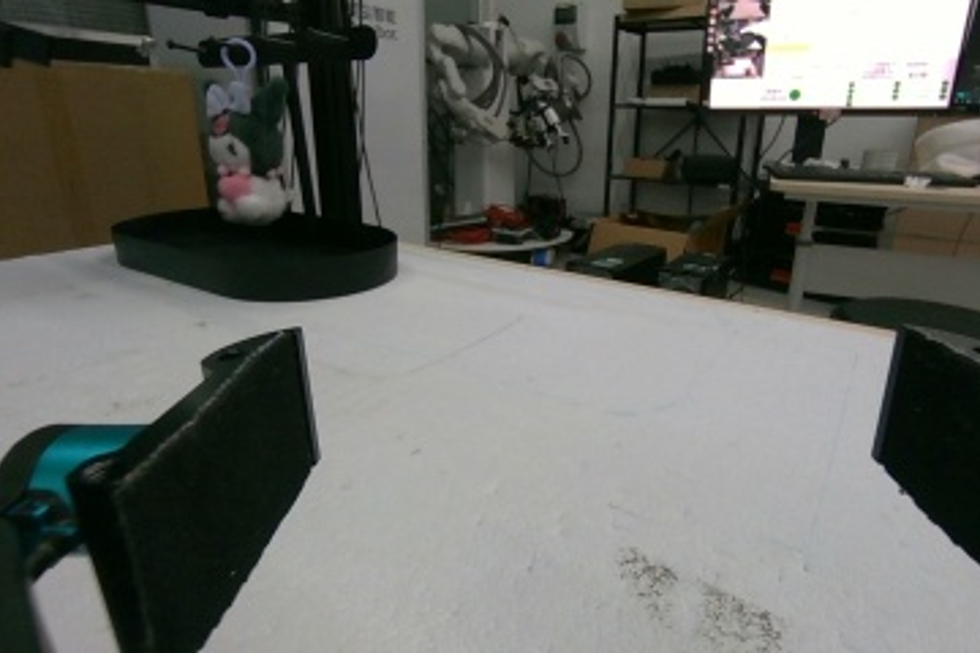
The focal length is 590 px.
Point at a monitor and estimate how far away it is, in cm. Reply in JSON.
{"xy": [804, 55], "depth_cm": 150.7}
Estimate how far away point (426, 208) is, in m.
2.683
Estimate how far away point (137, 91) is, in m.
1.627
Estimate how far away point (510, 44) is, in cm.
288.0
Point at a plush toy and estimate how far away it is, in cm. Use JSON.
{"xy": [243, 115], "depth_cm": 50.7}
